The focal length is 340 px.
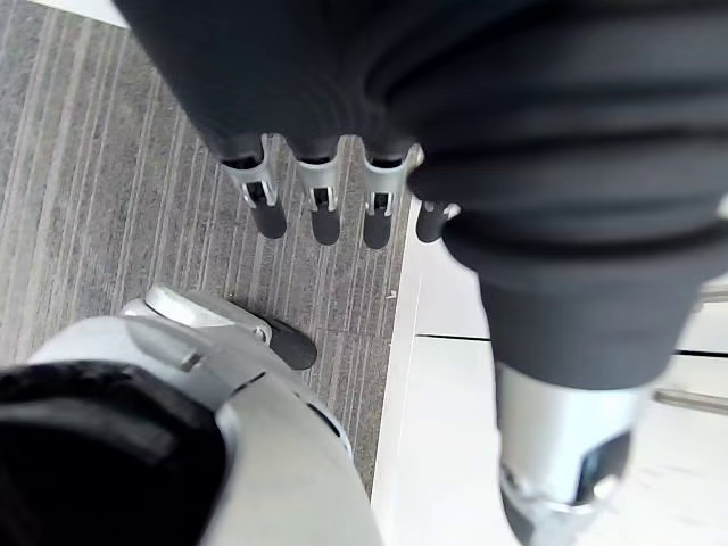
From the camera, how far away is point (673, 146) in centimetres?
4.8

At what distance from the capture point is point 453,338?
0.491 meters

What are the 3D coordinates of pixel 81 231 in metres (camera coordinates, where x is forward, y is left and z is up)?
(0.555, 0.474, 0.079)

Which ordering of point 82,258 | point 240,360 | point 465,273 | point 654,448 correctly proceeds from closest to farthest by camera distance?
point 240,360 → point 654,448 → point 465,273 → point 82,258

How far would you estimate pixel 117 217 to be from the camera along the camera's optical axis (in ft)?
1.878

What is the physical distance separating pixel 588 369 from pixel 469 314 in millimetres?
397

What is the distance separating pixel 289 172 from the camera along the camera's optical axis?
0.663 m

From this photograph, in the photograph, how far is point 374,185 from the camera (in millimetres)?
152

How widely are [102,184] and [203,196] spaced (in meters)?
0.150

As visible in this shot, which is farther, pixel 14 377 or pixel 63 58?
pixel 63 58

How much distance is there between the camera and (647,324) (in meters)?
0.067

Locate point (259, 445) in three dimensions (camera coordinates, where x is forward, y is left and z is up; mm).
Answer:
(107, 36, -51)

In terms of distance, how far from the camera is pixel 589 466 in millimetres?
87

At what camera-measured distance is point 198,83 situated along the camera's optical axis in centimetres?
7.4

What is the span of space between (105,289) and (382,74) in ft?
2.193

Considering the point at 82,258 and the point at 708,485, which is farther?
the point at 82,258

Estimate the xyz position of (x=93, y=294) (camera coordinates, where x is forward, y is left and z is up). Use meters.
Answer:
(0.556, 0.454, -0.022)

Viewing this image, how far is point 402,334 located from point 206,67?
0.620 m

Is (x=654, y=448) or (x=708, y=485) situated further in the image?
(x=654, y=448)

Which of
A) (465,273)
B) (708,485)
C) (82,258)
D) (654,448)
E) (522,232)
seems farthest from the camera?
(82,258)

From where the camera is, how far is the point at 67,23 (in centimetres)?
56.3

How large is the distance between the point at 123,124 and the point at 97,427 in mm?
655

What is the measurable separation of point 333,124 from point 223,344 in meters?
0.143
